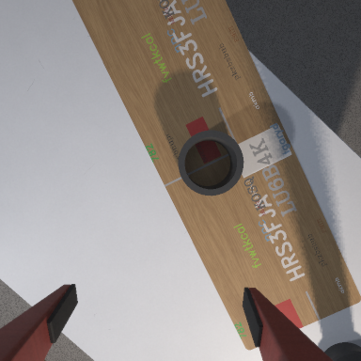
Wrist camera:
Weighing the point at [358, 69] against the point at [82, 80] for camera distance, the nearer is the point at [82, 80].
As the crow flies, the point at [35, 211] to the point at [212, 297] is 34.2 cm.
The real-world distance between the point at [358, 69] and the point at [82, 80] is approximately 135.6 cm.
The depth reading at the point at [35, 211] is 38.2 cm.
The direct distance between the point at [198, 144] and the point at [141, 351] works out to 38.2 cm.
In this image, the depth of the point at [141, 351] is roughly 39.6 cm.
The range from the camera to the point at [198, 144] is 36.7 cm.
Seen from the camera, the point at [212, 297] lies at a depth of 38.6 cm.
